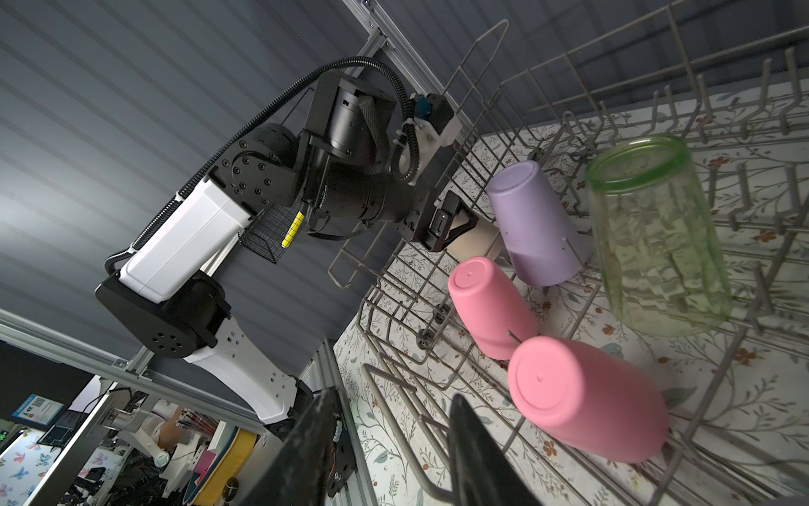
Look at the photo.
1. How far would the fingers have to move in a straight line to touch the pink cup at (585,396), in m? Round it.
0.15 m
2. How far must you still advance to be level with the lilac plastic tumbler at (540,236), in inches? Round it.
9 in
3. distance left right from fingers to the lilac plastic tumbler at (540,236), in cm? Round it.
Right by 16 cm
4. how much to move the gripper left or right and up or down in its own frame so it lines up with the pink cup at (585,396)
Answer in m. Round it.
Right by 0.12 m, down by 0.07 m
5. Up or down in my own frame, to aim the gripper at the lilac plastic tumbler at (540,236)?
Down
